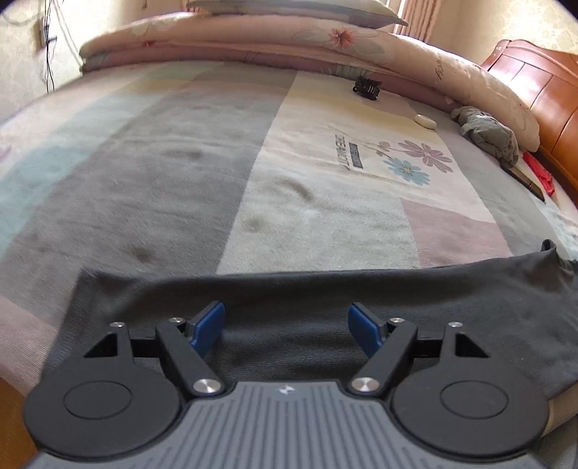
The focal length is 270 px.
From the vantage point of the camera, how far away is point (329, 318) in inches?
6.70

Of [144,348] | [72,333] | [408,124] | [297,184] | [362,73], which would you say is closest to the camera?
[144,348]

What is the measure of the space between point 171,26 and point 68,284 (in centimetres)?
91.8

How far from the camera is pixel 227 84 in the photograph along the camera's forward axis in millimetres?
522

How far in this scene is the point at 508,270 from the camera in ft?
0.701

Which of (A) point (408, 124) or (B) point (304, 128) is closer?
(B) point (304, 128)

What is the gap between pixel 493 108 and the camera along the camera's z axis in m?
0.645

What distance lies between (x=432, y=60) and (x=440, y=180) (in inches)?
23.27

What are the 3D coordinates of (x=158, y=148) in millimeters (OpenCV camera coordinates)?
(-161, -119, 297)

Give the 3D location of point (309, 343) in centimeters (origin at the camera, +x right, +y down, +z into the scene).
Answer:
(1.4, 6.2, 15.9)

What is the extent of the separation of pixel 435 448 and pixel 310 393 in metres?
0.032

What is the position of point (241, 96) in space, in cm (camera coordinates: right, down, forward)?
(-8.7, -28.4, 46.0)

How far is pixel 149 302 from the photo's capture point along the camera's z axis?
15.7cm

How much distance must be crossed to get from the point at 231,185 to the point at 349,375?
0.201 m

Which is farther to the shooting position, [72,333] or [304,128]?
[304,128]

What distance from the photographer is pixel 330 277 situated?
184 mm

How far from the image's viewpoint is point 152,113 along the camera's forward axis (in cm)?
37.9

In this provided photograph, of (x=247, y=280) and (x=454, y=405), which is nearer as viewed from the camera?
(x=454, y=405)

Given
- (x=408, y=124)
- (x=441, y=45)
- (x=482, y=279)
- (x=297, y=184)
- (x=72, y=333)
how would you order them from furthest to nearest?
1. (x=441, y=45)
2. (x=408, y=124)
3. (x=297, y=184)
4. (x=482, y=279)
5. (x=72, y=333)

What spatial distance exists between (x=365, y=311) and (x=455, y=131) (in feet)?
2.306

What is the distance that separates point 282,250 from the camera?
0.214 metres

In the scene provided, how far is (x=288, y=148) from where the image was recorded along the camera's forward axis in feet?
1.077

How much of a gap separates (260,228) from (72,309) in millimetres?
164
